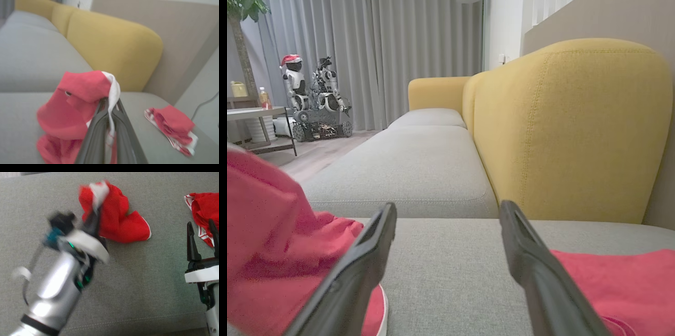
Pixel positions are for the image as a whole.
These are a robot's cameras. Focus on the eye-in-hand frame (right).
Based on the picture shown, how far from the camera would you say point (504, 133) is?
2.155ft

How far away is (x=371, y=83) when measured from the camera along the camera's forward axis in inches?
142.91

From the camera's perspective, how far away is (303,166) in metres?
2.06

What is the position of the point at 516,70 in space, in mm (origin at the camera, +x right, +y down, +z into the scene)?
(157, -234, 636)

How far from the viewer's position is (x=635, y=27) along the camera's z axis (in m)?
0.66

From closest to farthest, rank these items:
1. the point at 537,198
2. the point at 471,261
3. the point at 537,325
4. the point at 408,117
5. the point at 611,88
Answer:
the point at 537,325 → the point at 471,261 → the point at 611,88 → the point at 537,198 → the point at 408,117

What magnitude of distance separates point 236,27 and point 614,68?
3.82 metres

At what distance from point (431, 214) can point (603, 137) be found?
1.283 feet

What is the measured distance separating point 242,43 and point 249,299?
150.28 inches

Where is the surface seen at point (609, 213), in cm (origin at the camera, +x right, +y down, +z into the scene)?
(34.4, 9.8, 55.2)

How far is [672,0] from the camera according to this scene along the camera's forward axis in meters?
0.54

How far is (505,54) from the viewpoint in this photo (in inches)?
85.27

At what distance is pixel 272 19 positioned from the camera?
3355 mm

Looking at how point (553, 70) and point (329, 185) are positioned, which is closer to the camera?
point (553, 70)

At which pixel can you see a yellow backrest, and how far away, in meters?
(567,127), 0.499 meters

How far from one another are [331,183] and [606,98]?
653 millimetres

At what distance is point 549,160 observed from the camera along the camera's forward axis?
1.710 feet

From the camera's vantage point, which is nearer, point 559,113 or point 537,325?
point 537,325
